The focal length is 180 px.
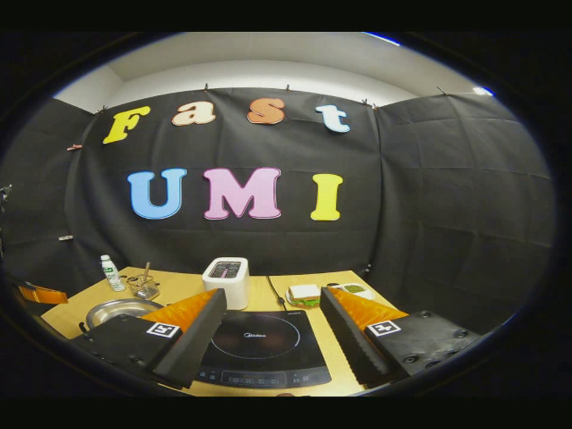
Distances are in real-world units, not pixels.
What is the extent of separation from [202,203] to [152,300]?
0.526m

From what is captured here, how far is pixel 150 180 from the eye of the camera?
690 mm

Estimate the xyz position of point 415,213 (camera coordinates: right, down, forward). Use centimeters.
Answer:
(63.2, -2.3, 69.1)

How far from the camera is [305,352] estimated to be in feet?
0.831

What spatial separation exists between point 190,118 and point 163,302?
3.177 feet

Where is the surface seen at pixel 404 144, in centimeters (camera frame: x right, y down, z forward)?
(62.5, -43.1, 69.3)

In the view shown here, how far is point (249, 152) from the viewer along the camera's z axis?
2.511 feet

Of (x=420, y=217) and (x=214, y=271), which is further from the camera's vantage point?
(x=420, y=217)

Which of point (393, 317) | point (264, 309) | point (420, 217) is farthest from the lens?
point (420, 217)

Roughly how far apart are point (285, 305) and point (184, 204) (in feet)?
2.135

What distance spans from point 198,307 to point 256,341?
0.304m

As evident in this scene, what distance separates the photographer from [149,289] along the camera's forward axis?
452 mm

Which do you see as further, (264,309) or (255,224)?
(255,224)

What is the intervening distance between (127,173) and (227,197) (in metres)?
0.643

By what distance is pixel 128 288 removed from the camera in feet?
1.447

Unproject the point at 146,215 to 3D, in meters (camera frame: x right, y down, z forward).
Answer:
(-0.697, -0.014, 0.703)

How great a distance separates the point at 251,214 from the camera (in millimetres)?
792

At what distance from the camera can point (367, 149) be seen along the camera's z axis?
2.794ft

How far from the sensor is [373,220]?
90.1 cm

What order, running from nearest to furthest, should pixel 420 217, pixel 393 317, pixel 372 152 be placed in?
pixel 393 317 < pixel 420 217 < pixel 372 152

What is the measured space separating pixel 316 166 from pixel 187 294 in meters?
0.833

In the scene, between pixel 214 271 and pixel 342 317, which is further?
pixel 214 271

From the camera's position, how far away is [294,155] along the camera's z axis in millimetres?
795
